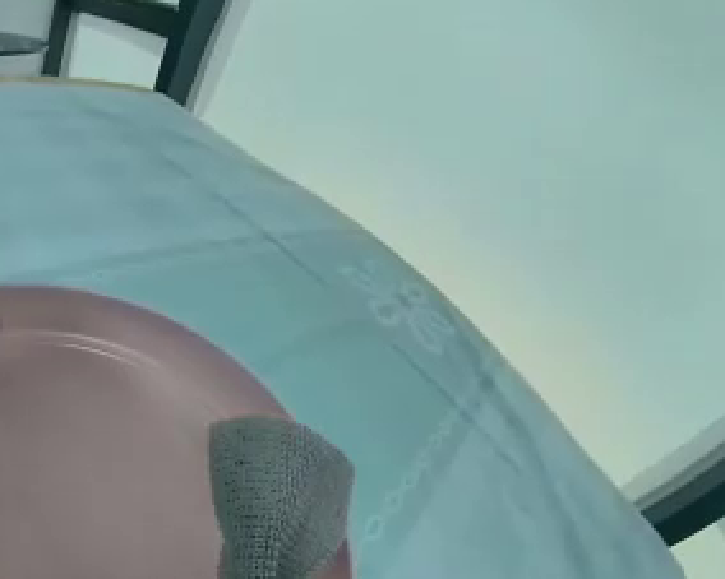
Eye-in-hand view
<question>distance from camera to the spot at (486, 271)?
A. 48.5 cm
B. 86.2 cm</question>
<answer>B.</answer>
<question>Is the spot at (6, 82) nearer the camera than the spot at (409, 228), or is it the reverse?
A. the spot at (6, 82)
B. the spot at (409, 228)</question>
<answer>A.</answer>
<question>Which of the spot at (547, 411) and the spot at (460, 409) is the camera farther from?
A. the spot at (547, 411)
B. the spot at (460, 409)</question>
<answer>A.</answer>
